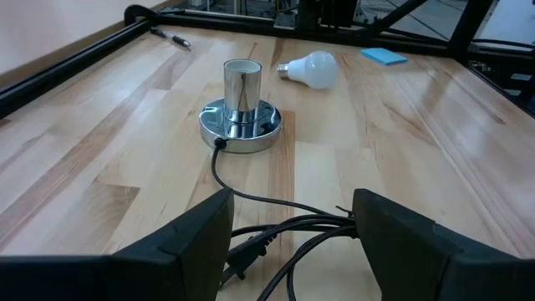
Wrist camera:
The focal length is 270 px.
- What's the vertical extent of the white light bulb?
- It stands 49 mm high.
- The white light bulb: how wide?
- About 44 mm, judging by the image.
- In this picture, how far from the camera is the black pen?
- Roughly 588 mm.
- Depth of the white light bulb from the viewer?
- Its depth is about 411 mm.
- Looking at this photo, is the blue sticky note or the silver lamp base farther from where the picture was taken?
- The blue sticky note lies farther out.
